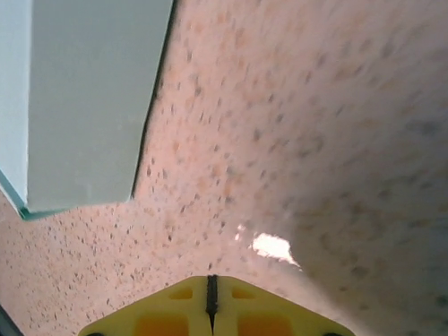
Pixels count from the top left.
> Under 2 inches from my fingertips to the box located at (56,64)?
No
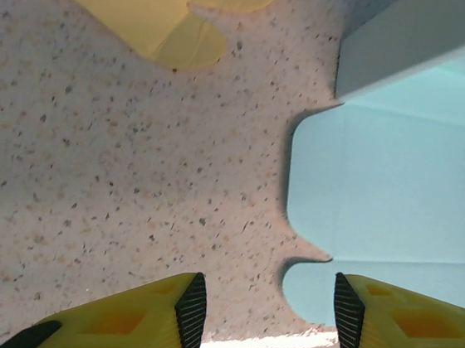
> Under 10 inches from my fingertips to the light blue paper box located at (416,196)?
Yes
